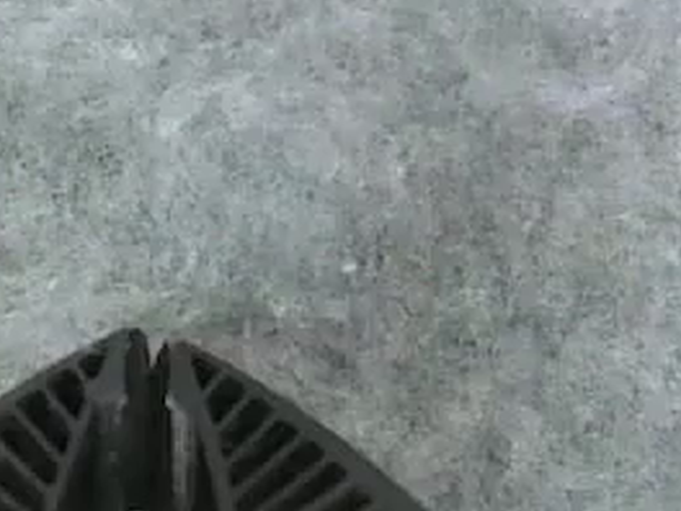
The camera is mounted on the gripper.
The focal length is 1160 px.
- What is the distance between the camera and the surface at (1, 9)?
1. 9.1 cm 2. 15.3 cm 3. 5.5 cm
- 2. 15.3 cm
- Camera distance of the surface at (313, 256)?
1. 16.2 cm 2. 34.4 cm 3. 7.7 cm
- 1. 16.2 cm
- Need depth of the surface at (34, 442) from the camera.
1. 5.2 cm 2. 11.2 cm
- 2. 11.2 cm
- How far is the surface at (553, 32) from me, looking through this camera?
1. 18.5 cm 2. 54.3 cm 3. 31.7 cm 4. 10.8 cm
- 1. 18.5 cm
